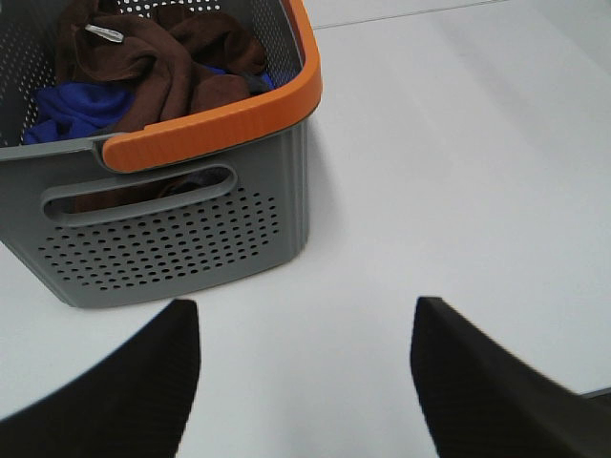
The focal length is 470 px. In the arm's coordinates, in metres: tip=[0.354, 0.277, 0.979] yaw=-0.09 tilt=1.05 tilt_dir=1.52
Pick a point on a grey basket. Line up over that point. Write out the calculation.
Grey basket: pixel (168, 247)
Where the gripper would land: below the picture
Gap right in the picture ≈ -0.110 m
Gap up in the picture ≈ 0.149 m
Picture right, in the arm's axes = (cos(yaw), sin(yaw)) = (cos(-0.09), sin(-0.09)) = (0.996, -0.090)
Picture up, in the arm's axes = (-sin(yaw), cos(yaw)) = (0.090, 0.996)
Move = gap right × picture right + gap up × picture up = -0.110 × (0.996, -0.090) + 0.149 × (0.090, 0.996) = (-0.096, 0.158) m
Target = tip + move = (0.354, 0.277) + (-0.096, 0.158) = (0.258, 0.435) m
Length of the move = √((-0.096)² + 0.158²) = 0.185 m
Lined up already (within 0.02 m)? 0.185 ≥ 0.02, so no
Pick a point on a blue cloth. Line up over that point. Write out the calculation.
Blue cloth: pixel (74, 110)
Where the gripper would land: below the picture
Gap right in the picture ≈ -0.227 m
Gap up in the picture ≈ 0.308 m
Picture right, in the arm's axes = (cos(yaw), sin(yaw)) = (cos(-0.09), sin(-0.09)) = (0.996, -0.090)
Picture up, in the arm's axes = (-sin(yaw), cos(yaw)) = (0.090, 0.996)
Move = gap right × picture right + gap up × picture up = -0.227 × (0.996, -0.090) + 0.308 × (0.090, 0.996) = (-0.198, 0.327) m
Target = tip + move = (0.354, 0.277) + (-0.198, 0.327) = (0.156, 0.604) m
Length of the move = √((-0.198)² + 0.327²) = 0.382 m
Lined up already (within 0.02 m)? 0.382 ≥ 0.02, so no
